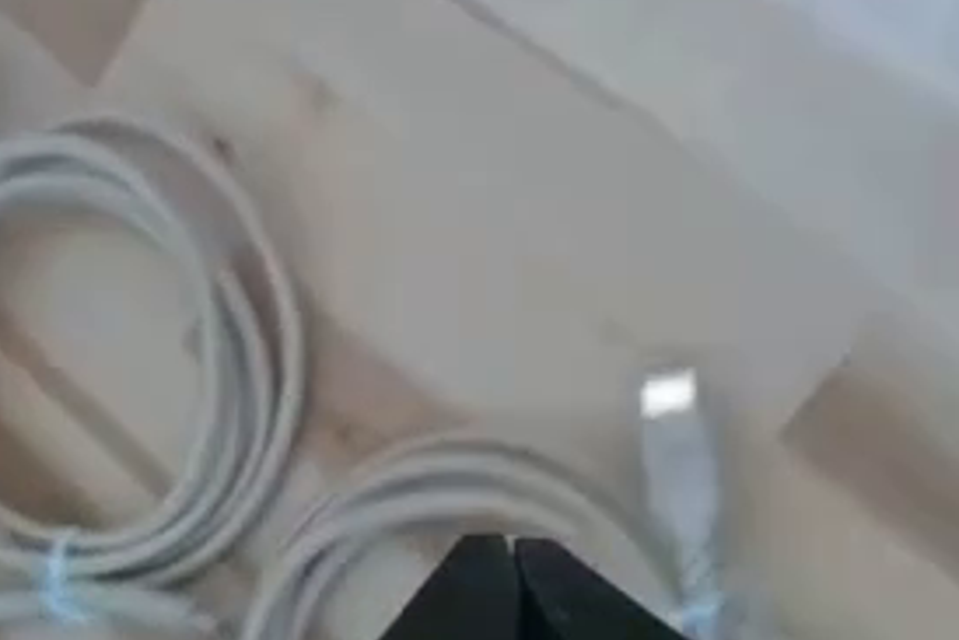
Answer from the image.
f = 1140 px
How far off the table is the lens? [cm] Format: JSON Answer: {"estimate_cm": 30.5}
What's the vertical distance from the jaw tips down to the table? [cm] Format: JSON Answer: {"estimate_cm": 20.0}
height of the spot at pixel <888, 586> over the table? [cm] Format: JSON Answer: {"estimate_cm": 0.0}
